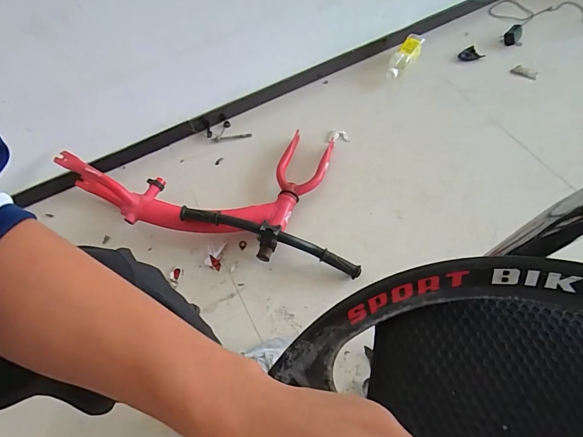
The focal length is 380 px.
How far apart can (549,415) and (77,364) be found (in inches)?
12.57

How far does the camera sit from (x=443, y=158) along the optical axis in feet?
3.15

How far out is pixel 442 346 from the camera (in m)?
0.30

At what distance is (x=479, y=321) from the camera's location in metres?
0.31

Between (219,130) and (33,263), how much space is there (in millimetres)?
903

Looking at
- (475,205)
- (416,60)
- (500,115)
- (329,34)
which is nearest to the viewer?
(475,205)

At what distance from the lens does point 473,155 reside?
37.48 inches

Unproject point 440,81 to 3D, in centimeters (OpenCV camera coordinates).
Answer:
(42.9, -39.5, 107.4)

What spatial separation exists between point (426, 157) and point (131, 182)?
0.78 m

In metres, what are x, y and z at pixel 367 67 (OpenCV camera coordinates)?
(0.237, -0.474, 1.171)

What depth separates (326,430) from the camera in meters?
0.18

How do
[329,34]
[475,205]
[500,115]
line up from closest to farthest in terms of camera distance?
1. [475,205]
2. [500,115]
3. [329,34]

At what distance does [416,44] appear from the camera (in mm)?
1084

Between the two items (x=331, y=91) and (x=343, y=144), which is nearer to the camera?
(x=343, y=144)

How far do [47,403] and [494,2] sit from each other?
5.341 ft

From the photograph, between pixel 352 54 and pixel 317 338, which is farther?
pixel 352 54

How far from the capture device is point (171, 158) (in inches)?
40.48

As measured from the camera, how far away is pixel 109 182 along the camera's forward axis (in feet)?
2.86

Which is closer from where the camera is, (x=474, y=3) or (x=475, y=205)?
(x=475, y=205)

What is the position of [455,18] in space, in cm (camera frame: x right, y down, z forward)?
(53.1, -64.7, 120.8)

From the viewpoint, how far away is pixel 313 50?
139.1 centimetres

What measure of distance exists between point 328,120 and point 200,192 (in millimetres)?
408

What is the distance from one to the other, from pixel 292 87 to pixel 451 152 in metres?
0.49
